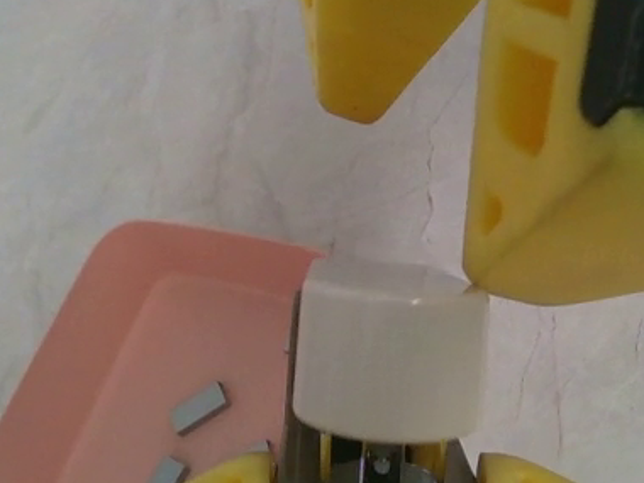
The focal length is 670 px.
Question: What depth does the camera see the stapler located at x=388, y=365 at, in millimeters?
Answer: Its depth is about 77 mm.

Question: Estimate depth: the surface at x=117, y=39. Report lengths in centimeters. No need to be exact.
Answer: Roughly 48 cm from the viewpoint.

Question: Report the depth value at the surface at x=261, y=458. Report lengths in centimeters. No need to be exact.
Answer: I'd say 9 cm.

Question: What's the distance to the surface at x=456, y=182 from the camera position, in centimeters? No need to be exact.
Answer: Depth: 33 cm.

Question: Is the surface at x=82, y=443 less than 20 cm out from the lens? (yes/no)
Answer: no

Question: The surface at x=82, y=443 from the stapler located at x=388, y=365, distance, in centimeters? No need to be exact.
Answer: About 29 cm.

